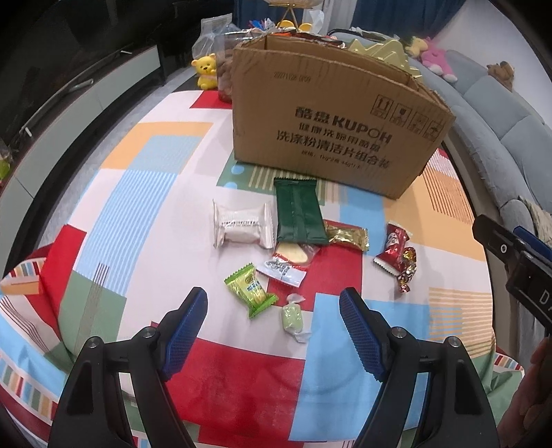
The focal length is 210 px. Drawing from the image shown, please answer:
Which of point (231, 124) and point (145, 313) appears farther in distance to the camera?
point (231, 124)

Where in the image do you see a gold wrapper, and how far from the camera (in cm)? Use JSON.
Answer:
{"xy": [347, 235], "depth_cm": 21.9}

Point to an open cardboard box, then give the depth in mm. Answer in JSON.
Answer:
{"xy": [331, 124], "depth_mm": 190}

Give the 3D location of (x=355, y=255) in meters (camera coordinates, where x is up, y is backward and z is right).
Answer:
(-0.023, -0.222, 0.090)

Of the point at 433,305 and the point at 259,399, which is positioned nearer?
the point at 259,399

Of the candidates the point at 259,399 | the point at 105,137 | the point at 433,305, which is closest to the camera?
the point at 259,399

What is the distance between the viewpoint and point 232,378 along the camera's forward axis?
0.16m

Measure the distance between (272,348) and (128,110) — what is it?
1.69m

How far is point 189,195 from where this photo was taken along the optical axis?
0.24 metres

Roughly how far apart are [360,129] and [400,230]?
4.93 inches

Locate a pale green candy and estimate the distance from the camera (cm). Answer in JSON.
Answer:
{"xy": [292, 318], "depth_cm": 17.8}

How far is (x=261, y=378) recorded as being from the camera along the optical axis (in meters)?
0.16

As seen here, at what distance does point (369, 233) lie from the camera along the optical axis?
0.24 m

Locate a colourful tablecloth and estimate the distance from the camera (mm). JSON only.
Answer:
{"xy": [145, 193], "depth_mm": 241}

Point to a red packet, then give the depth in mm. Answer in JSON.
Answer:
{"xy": [393, 249], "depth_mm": 207}

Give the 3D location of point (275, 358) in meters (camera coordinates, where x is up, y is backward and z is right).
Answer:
(-0.112, -0.168, 0.002)

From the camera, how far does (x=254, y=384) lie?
0.509 feet

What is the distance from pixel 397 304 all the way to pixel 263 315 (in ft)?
0.49

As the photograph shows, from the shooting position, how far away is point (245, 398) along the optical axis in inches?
5.81

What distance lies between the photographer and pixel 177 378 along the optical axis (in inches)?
5.87

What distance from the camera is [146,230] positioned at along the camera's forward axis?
217 mm

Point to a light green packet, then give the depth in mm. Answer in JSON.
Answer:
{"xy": [249, 288], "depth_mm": 184}

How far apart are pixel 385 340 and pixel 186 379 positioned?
17.5 cm
